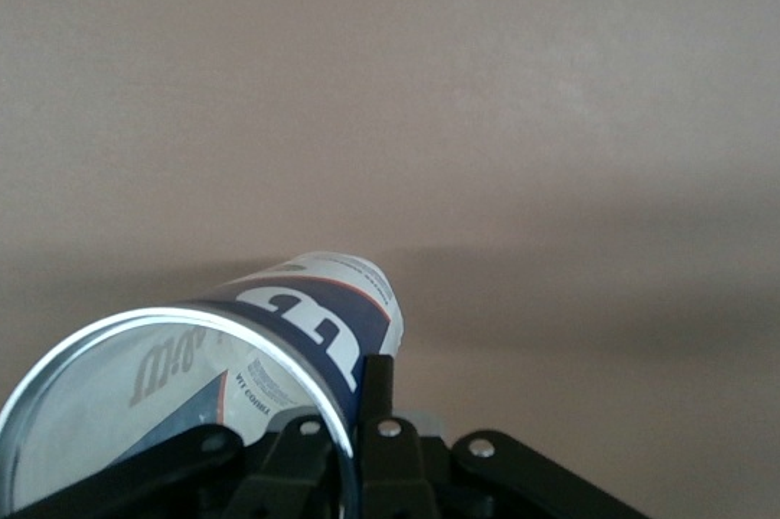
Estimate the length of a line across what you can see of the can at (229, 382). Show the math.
Real size ≈ 8.7 cm
Endpoints: (7, 400), (360, 372)
Size in the image = √((360 − 7)² + (400 − 372)²) = 354 px
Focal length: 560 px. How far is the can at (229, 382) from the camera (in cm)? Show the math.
Distance from the camera = focal length × real size / size in the image = 560 × 8.7 / 354 = 13.8 cm
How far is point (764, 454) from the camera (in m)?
0.456
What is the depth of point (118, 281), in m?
0.387
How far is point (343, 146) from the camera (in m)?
0.398
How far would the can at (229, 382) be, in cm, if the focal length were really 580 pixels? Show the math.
Distance from the camera = focal length × real size / size in the image = 580 × 8.7 / 354 = 14.3 cm
